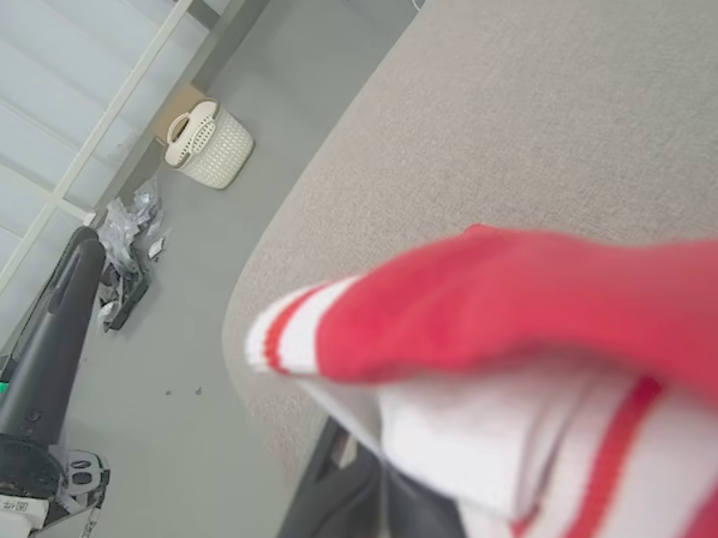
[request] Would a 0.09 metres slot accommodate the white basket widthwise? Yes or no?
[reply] no
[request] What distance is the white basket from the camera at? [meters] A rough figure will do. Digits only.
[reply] 1.5
